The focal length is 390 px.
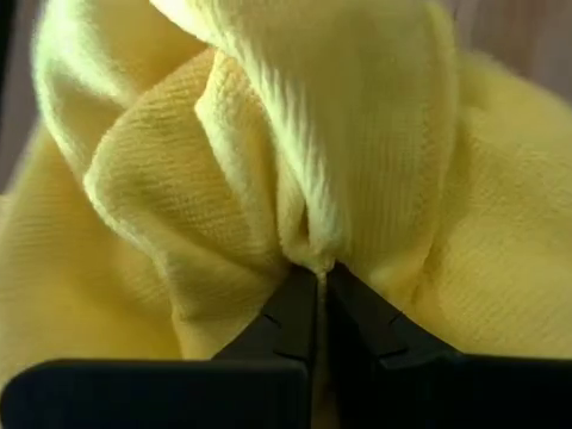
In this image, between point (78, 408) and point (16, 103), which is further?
point (16, 103)

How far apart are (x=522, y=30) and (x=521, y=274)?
0.16 meters

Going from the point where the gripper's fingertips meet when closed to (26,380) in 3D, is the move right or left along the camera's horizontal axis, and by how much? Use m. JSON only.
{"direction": "left", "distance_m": 0.033}

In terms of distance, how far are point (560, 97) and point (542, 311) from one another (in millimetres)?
152

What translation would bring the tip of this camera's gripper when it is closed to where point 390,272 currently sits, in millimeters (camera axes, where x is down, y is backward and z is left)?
(-4, 2, -19)

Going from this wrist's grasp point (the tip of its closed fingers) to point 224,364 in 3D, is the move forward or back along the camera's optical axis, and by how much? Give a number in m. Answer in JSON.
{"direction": "back", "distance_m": 0.073}

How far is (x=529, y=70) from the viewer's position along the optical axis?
201mm

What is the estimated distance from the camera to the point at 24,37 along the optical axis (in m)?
0.20

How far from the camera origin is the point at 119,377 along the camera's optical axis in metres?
0.03

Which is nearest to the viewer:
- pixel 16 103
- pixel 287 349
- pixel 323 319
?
pixel 287 349

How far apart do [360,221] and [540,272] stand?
5.3 centimetres

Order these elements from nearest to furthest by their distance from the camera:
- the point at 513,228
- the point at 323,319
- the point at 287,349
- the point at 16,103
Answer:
the point at 287,349 < the point at 323,319 < the point at 513,228 < the point at 16,103

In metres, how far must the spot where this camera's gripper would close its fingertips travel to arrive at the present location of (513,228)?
0.06

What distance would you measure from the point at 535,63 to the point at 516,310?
16.0 cm

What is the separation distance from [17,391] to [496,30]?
0.798ft

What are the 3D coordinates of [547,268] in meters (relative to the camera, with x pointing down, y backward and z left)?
(0.015, -0.107, -0.073)

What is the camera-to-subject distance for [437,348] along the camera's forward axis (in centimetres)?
6.2

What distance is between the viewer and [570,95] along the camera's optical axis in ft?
0.66

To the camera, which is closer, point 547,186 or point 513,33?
point 547,186

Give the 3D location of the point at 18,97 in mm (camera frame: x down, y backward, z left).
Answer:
(-60, -196, 137)

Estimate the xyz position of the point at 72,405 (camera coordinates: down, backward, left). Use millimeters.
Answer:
(18, -35, 20)

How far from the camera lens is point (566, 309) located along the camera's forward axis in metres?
0.10

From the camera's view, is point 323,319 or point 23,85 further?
point 23,85

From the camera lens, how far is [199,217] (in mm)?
101

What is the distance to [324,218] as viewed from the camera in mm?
96

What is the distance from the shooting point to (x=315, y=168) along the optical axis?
9.3cm
